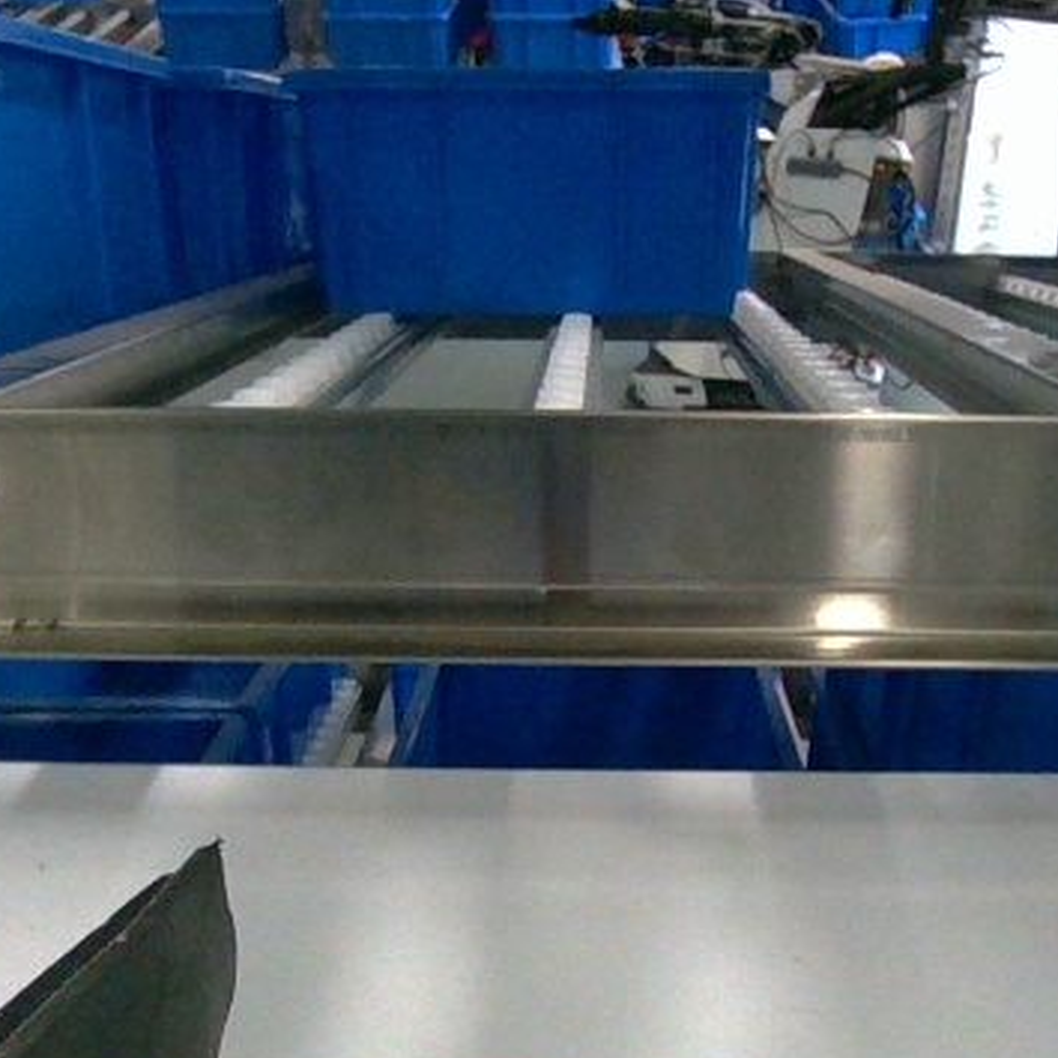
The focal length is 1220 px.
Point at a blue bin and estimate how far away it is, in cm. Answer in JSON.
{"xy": [602, 201], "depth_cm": 88.1}
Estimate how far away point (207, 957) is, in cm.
9.7
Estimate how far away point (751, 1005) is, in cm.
41.9
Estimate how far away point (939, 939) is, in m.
0.448
